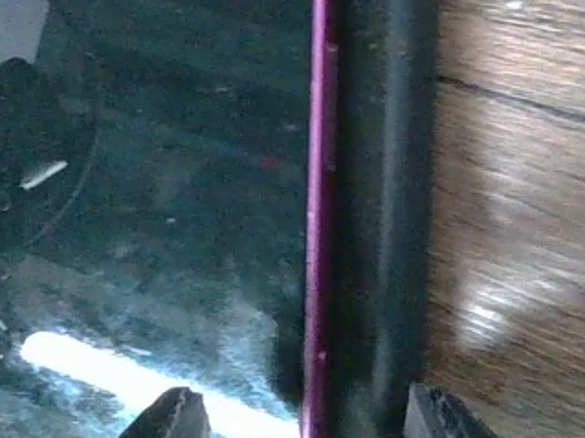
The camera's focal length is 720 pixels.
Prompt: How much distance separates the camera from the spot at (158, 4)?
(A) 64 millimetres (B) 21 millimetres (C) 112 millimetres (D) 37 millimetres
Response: C

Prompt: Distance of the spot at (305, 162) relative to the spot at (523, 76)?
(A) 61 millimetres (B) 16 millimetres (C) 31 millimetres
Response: C

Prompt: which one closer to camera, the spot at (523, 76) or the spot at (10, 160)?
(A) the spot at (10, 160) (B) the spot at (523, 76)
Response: B

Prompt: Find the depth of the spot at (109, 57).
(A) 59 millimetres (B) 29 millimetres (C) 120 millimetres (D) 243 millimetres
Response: C

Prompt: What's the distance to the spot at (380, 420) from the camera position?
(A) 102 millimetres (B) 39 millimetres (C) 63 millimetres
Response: A

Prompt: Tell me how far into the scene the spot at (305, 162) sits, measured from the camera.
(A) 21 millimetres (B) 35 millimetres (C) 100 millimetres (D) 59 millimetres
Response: C

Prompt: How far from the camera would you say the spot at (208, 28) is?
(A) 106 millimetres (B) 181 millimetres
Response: A

